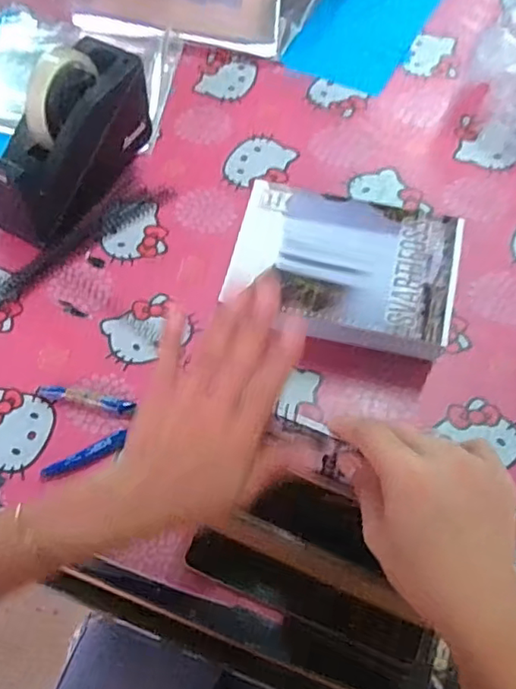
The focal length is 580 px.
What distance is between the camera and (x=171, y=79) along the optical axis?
790 millimetres

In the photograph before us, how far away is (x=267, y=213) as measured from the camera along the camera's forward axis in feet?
1.957

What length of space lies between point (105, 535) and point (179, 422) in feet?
0.308

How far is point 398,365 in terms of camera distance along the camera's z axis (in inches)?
22.70

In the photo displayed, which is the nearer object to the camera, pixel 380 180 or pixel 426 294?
pixel 426 294

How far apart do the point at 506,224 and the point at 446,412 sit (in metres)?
0.242

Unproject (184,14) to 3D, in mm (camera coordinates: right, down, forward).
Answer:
(-117, -475, 968)

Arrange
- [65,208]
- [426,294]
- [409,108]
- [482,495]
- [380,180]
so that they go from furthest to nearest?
[409,108]
[380,180]
[65,208]
[426,294]
[482,495]

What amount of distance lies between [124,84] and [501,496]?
0.542m

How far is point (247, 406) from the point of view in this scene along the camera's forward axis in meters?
0.346

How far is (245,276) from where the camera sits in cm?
55.8

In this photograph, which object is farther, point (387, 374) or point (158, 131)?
point (158, 131)

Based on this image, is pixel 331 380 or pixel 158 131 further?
pixel 158 131

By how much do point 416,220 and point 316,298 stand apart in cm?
13.5

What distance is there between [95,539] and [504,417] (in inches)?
15.19

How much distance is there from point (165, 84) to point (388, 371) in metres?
0.464

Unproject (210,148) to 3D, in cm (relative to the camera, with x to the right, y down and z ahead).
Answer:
(-6.0, -21.7, 72.5)

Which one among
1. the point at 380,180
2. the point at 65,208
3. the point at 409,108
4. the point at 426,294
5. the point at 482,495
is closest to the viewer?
the point at 482,495

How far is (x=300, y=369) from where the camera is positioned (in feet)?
1.840

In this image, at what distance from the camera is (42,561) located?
1.139 feet

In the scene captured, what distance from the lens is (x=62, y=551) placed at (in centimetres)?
35.2

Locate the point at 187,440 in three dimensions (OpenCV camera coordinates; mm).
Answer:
(-44, 61, 349)

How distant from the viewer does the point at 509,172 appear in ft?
2.374
